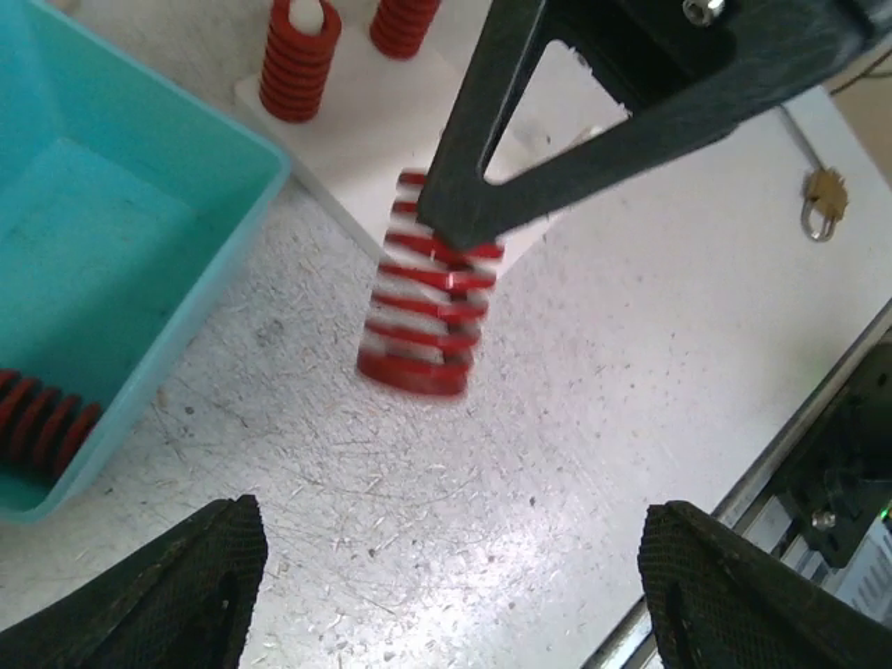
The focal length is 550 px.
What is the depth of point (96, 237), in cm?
23.3
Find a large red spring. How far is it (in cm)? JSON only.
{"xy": [428, 303], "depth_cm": 13.0}
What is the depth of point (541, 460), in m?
0.292
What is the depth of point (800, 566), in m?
0.341
